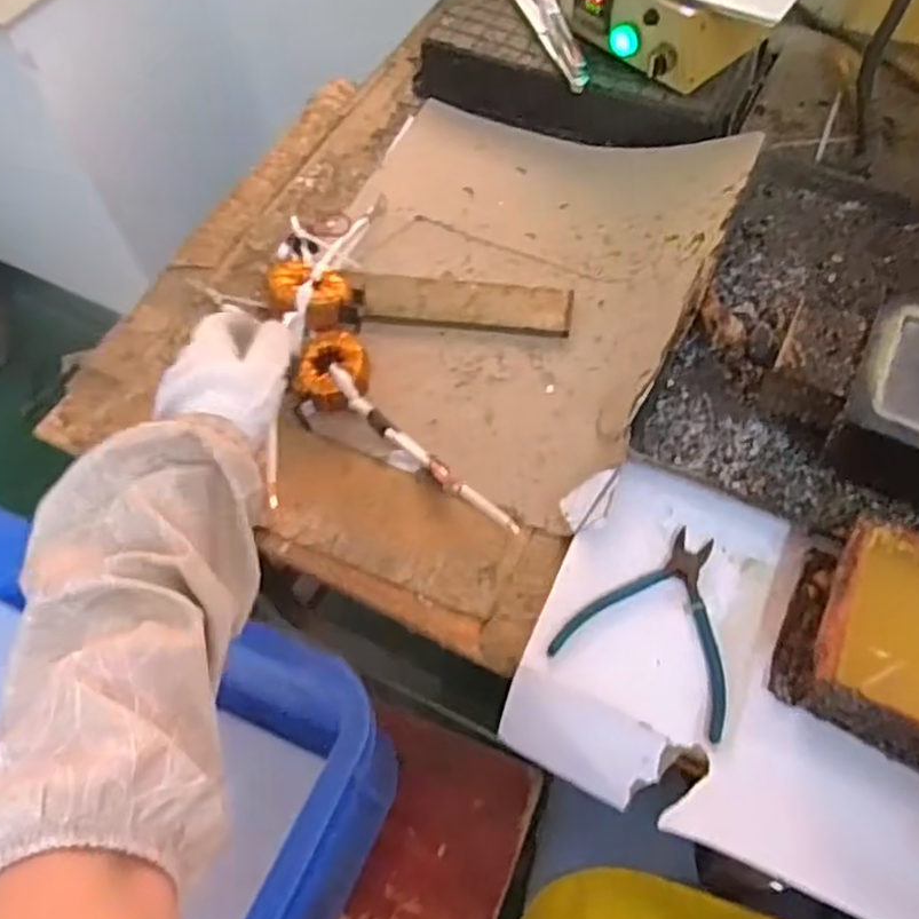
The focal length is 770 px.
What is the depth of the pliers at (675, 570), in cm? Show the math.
Edge pixels: (550, 640), (723, 731)
Physical size across the view ≈ 14.3 cm
Size in pixels = √((723 − 550)² + (731 − 640)²) = 195 px
Distance from the camera = focal length × physical size ÷ size in pixels = 770 × 14.3 ÷ 195 = 56.5 cm
